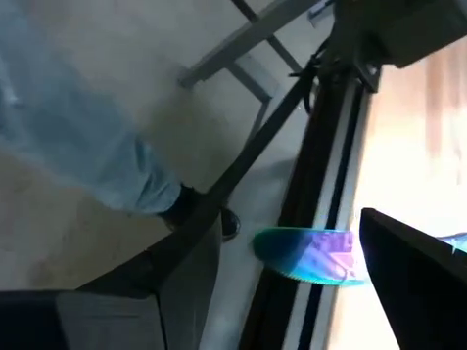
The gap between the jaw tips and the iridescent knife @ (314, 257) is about 1.1 centimetres.
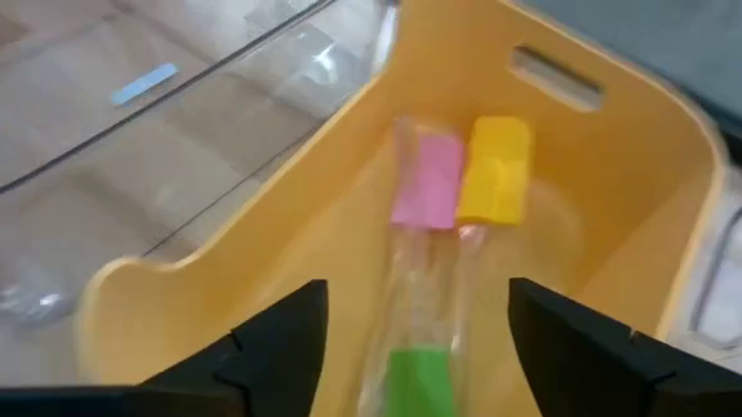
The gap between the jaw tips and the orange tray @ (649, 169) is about 14.5 centimetres.
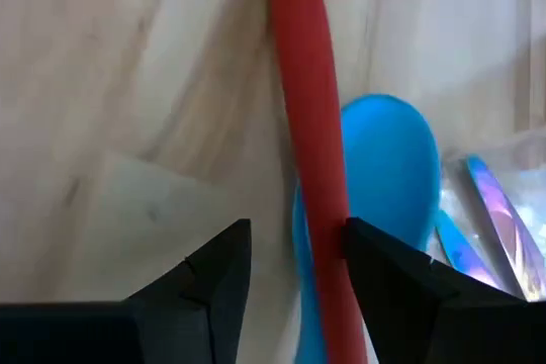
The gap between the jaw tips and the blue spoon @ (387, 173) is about 5.0 centimetres.
